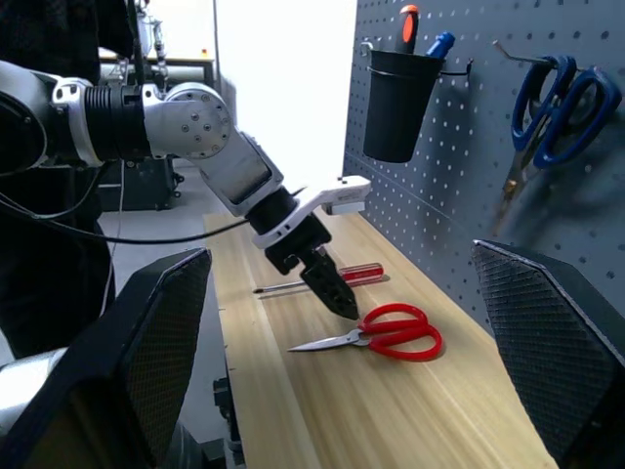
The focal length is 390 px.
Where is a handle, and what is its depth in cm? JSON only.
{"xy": [608, 97], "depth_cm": 26.9}
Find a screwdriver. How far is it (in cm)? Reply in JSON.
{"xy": [365, 274], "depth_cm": 55.0}
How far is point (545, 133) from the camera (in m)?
0.32
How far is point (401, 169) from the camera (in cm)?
61.1
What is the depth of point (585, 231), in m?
0.32
